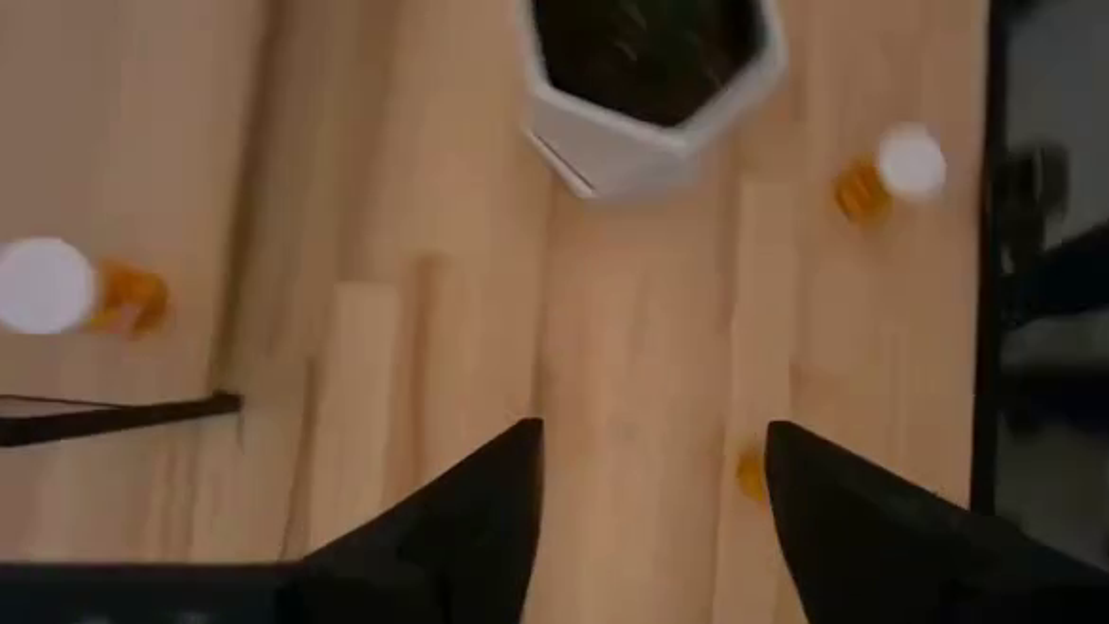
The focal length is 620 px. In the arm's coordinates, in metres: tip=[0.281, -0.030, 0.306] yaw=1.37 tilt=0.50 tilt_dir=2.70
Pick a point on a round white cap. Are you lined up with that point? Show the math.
Round white cap: pixel (912, 164)
Where the gripper would land: (567, 439)
Error right in the picture ~ 0.219 m
Error up in the picture ~ 0.177 m
Picture right, in the arm's axes = (cos(yaw), sin(yaw)) = (cos(1.37), sin(1.37)) = (0.199, 0.980)
Picture up, in the arm's axes = (-sin(yaw), cos(yaw)) = (-0.980, 0.199)
Move = error right * picture right + error up * picture up = 0.219 * (0.199, 0.980) + 0.177 * (-0.980, 0.199) = (-0.130, 0.250) m
New position = tip + move = (0.281, -0.030) + (-0.130, 0.250) = (0.151, 0.220) m
Length of the move = sqrt((-0.130)**2 + 0.250**2) = 0.282 m
Lined up (within 0.02 m)? 0.282 >= 0.02, so no
